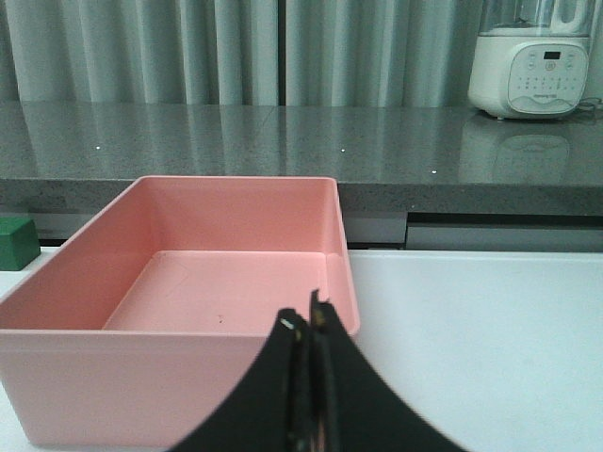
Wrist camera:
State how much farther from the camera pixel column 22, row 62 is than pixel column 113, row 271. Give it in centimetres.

65 centimeters

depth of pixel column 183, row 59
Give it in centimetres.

116 centimeters

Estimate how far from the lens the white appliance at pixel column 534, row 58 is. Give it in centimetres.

90 centimeters

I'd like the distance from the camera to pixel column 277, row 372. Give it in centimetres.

8 centimeters

